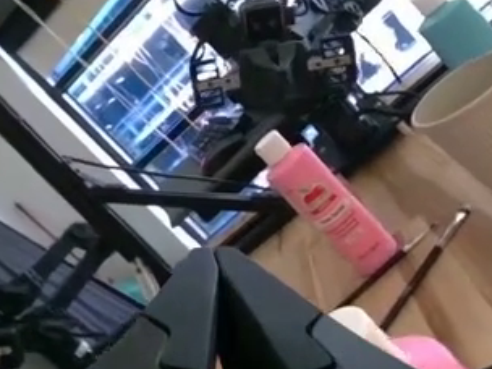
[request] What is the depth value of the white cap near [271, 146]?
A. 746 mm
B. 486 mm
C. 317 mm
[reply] B.
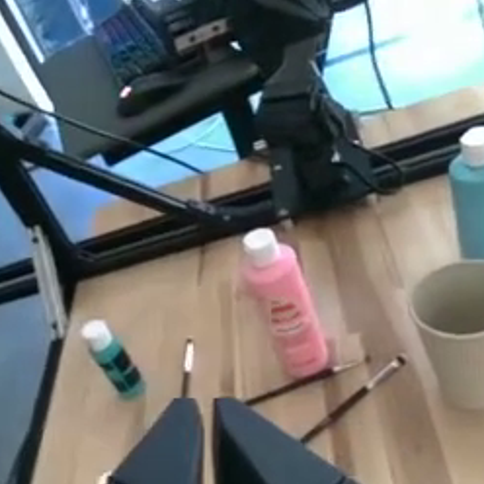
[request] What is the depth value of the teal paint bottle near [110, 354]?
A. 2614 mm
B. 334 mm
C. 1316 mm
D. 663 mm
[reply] D.
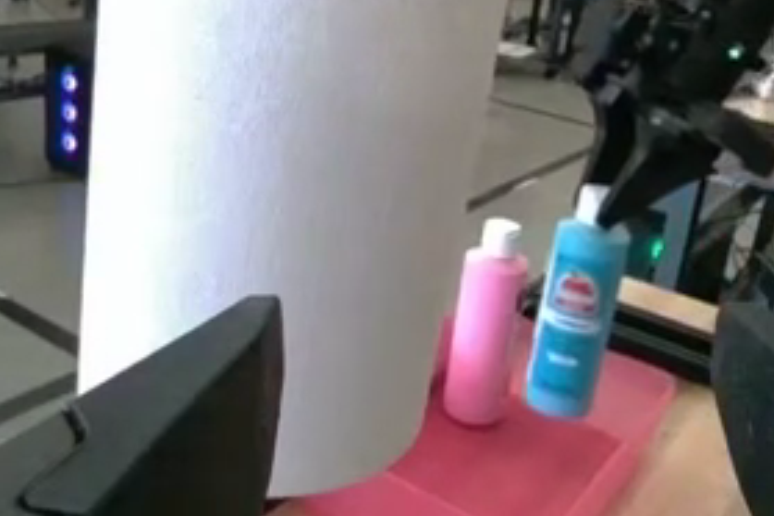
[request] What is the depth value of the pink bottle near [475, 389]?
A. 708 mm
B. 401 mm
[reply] A.
